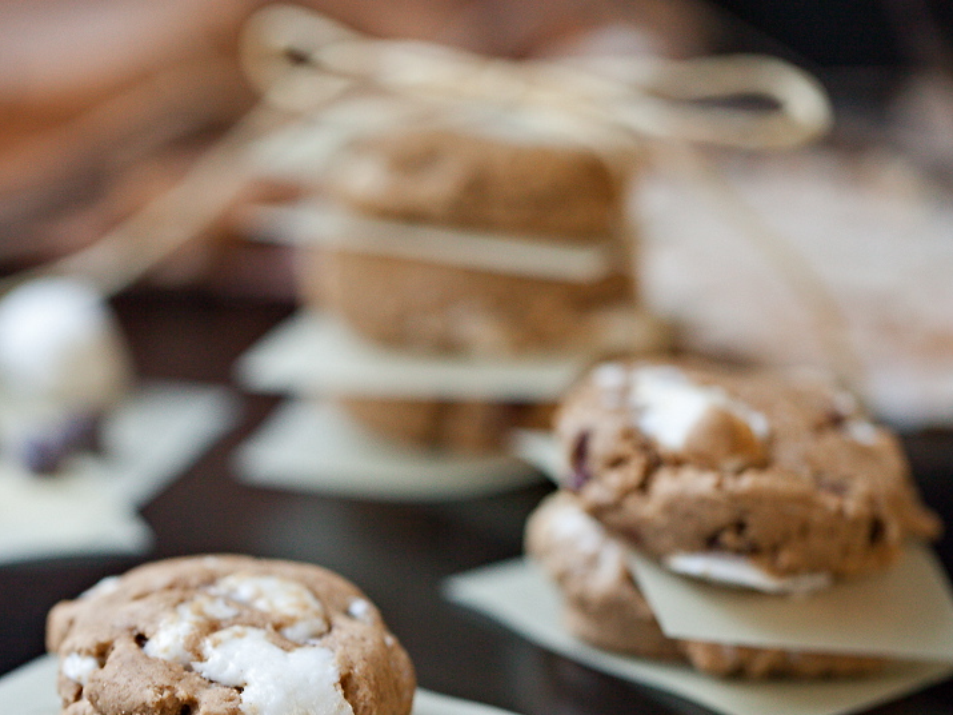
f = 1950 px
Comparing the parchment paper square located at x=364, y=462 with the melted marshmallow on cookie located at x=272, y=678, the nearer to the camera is the melted marshmallow on cookie.
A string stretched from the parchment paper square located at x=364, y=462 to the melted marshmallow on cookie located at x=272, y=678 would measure 16.0 centimeters.
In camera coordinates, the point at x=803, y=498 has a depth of 34.2 centimeters.
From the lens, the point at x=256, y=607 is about 32.4 centimeters away.
